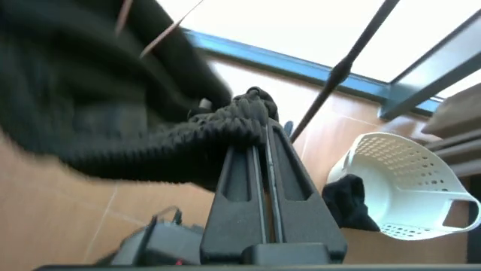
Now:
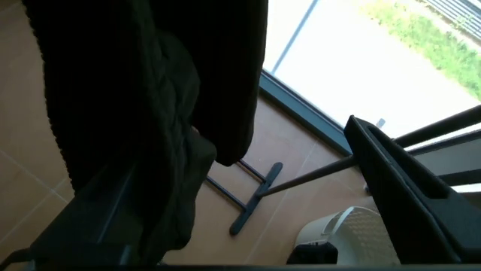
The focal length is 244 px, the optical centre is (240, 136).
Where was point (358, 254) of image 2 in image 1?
[388, 178]
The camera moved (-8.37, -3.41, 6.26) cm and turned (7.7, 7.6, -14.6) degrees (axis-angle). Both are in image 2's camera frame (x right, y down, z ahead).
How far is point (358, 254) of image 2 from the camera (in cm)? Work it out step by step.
In image 1: (388, 178)
Lens distortion: small
With the camera's turn undone = (388, 178) rotated by (-7.7, -7.6, 14.6) degrees = (333, 240)
Parallax in x = 333 - 358 = -25 px
Pixels from centre = 333 - 240 = 93 px
Depth = (focal length * move right - pixels from centre * move ahead) / parallax = (244 * (-8.37) - 93 * 6.26) / (-25) = (-2042.28 - 582.18) / (-25) = -2624.46 / (-25) = 105.0 cm
